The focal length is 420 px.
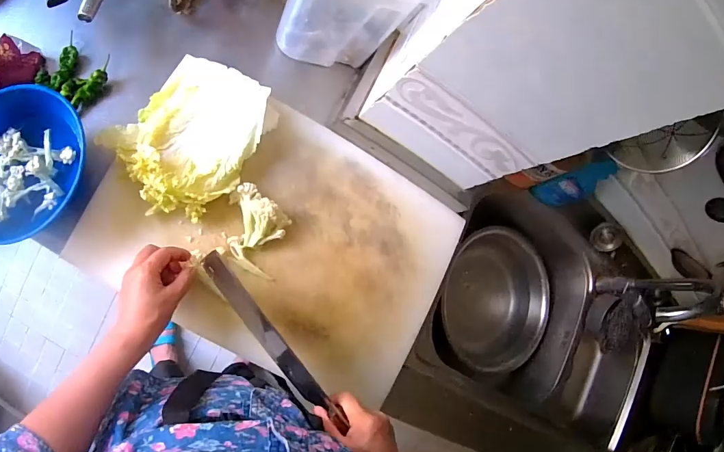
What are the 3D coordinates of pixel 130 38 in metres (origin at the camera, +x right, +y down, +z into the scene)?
(-0.353, -0.316, 0.556)

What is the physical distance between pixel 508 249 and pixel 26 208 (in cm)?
101.5

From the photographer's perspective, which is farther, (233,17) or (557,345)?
(557,345)

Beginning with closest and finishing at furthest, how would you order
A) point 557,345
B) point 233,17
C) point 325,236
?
point 325,236
point 233,17
point 557,345

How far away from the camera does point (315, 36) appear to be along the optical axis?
586 mm

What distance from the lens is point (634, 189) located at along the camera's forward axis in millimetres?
712

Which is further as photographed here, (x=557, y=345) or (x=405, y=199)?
(x=557, y=345)

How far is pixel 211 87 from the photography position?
20.98 inches

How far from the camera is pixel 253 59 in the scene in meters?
0.678

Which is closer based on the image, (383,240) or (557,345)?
(383,240)

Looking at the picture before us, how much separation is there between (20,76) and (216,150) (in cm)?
32.9

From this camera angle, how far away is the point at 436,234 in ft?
2.143

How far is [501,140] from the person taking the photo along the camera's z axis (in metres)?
0.497

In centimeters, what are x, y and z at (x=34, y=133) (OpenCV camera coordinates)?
(-42.1, -13.8, 42.3)

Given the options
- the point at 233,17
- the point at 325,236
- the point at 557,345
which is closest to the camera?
the point at 325,236

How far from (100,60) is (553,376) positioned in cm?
103.1

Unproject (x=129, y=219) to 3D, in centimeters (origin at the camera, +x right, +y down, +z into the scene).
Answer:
(-30.2, -1.4, 49.2)

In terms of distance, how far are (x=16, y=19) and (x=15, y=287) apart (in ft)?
3.157

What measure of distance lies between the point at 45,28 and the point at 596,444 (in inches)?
56.99

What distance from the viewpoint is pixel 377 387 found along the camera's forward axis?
588mm

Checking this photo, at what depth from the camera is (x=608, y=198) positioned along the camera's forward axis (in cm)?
74.7

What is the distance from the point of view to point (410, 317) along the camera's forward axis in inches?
24.59

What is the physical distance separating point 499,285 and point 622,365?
0.517m
